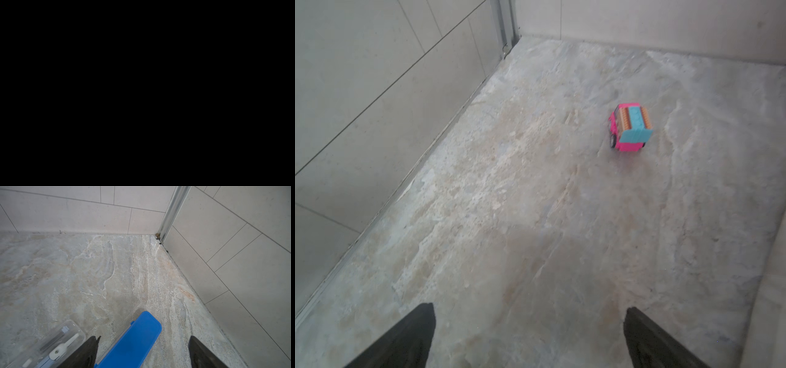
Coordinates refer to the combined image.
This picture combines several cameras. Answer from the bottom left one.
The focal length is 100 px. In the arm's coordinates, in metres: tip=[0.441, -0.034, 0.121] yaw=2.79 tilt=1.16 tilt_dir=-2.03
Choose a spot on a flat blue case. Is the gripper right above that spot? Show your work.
Flat blue case: at (134, 342)
Going straight down, the gripper lands at: (128, 351)
Offset right in the picture ≈ 0.008 m
Offset up in the picture ≈ 0.014 m
Picture right, in the arm's axes = (cos(yaw), sin(yaw)) = (cos(2.79), sin(2.79)) = (-0.939, 0.344)
Picture up, in the arm's axes = (-sin(yaw), cos(yaw)) = (-0.344, -0.939)
Move = offset right × picture right + offset up × picture up = 0.008 × (-0.939, 0.344) + 0.014 × (-0.344, -0.939) = (-0.012, -0.010) m
New position = tip + move = (0.441, -0.034) + (-0.012, -0.010) = (0.429, -0.044) m
Length of the move = √((-0.012)² + (-0.010)²) = 0.016 m
Lined up (within 0.02 m)? 0.016 < 0.02, so yes
